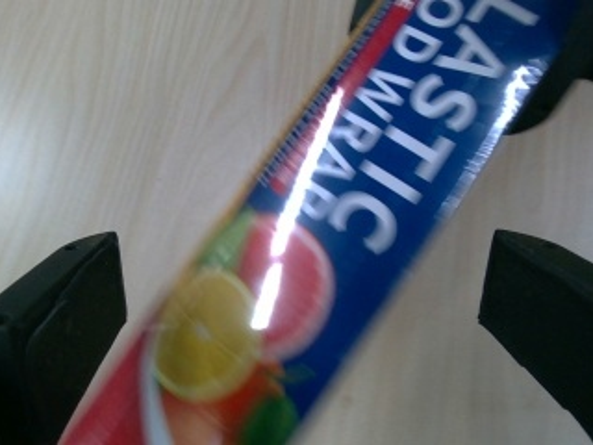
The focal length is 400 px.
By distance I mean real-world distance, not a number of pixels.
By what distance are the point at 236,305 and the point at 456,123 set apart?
6.7 cm

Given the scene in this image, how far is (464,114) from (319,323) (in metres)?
0.059

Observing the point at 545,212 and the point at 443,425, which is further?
the point at 545,212

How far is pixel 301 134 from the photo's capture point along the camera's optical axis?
10.0 centimetres

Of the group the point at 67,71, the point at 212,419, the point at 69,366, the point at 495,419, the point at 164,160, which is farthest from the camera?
the point at 67,71

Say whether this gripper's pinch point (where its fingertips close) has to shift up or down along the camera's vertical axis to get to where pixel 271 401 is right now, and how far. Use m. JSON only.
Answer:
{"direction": "down", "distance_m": 0.035}

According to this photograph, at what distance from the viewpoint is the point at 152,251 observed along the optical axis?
0.223m

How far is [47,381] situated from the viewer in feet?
0.204

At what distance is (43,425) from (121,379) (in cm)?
3.3

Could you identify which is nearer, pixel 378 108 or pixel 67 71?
pixel 378 108

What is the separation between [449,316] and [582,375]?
5.46 inches

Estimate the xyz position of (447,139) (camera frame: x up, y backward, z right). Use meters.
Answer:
(0.019, -0.097, 0.035)

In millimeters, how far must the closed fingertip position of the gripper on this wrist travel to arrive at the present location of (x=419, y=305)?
119

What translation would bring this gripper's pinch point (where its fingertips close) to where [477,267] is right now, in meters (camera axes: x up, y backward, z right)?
(-0.017, -0.100, 0.091)

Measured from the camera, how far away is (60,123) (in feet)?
0.824

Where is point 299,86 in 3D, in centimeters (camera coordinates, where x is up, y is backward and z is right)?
(8.5, -25.0, 0.1)

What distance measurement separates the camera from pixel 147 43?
0.873ft

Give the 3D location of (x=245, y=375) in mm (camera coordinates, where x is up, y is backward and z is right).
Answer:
(-36, -93, -12)

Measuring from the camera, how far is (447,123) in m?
0.097

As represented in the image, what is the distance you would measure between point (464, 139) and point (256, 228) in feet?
0.173

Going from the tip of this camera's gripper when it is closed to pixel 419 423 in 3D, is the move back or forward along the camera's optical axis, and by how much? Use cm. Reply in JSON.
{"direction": "forward", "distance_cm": 8.0}

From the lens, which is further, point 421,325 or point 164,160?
point 164,160

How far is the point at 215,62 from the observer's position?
259 millimetres

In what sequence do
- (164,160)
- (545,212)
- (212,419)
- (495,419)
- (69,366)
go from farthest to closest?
(164,160), (545,212), (495,419), (212,419), (69,366)

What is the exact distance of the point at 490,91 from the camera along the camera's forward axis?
0.097 meters

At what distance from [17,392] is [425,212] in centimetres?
8.6

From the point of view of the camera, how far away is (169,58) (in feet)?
0.858
